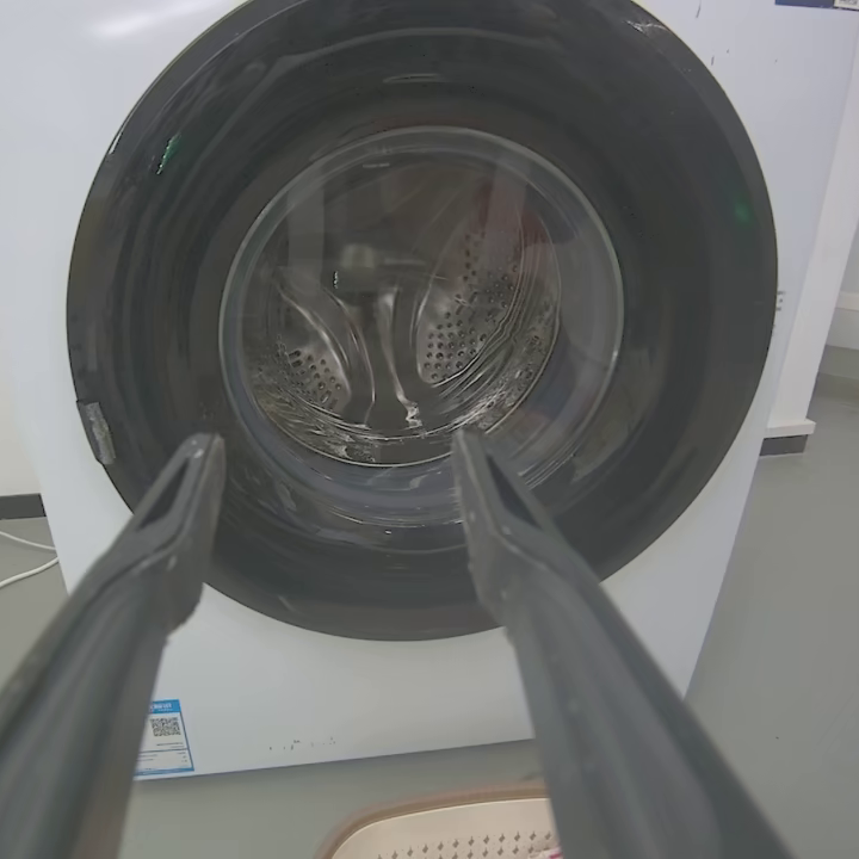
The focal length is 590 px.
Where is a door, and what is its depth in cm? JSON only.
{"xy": [686, 297], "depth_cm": 41.3}
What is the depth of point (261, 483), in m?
0.475
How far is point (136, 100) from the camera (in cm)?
36.5
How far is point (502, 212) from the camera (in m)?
0.444
